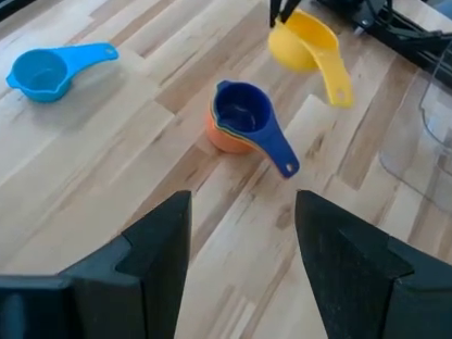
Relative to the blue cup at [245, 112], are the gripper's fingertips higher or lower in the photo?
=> lower
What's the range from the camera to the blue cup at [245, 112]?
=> around 47.8 centimeters
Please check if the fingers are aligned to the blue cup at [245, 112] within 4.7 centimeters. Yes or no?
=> no
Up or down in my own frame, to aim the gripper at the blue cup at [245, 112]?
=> down
